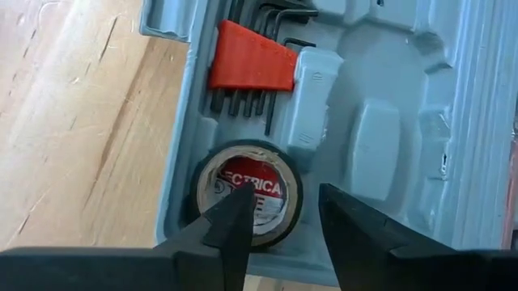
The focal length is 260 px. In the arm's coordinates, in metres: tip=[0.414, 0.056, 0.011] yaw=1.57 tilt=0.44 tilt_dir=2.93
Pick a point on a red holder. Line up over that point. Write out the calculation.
Red holder: at (252, 58)
Going straight down, the gripper lands at: (285, 193)
Gap right in the image ≈ -0.013 m
Gap up in the image ≈ 0.055 m
Image right, in the arm's axes = (cos(yaw), sin(yaw)) = (cos(1.57), sin(1.57)) = (0.001, 1.000)
Image up, in the arm's axes = (-sin(yaw), cos(yaw)) = (-1.000, 0.001)
Move = gap right × image right + gap up × image up = -0.013 × (0.001, 1.000) + 0.055 × (-1.000, 0.001) = (-0.055, -0.013) m
Goal = tip + move = (0.414, 0.056) + (-0.055, -0.013) = (0.359, 0.043) m
Distance to move = √((-0.055)² + (-0.013)²) = 0.057 m
Lined up before moving (within 0.02 m)? 0.057 ≥ 0.02, so no
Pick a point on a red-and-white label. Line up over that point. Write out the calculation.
Red-and-white label: at (257, 172)
Going straight down, the gripper lands at: (285, 193)
Gap right in the image ≈ -0.012 m
Gap up in the image ≈ 0.009 m
Image right, in the arm's axes = (cos(yaw), sin(yaw)) = (cos(1.57), sin(1.57)) = (0.001, 1.000)
Image up, in the arm's axes = (-sin(yaw), cos(yaw)) = (-1.000, 0.001)
Move = gap right × image right + gap up × image up = -0.012 × (0.001, 1.000) + 0.009 × (-1.000, 0.001) = (-0.009, -0.012) m
Goal = tip + move = (0.414, 0.056) + (-0.009, -0.012) = (0.405, 0.044) m
Distance to move = √((-0.009)² + (-0.012)²) = 0.015 m
Lined up before moving (within 0.02 m)? 0.015 < 0.02, so yes
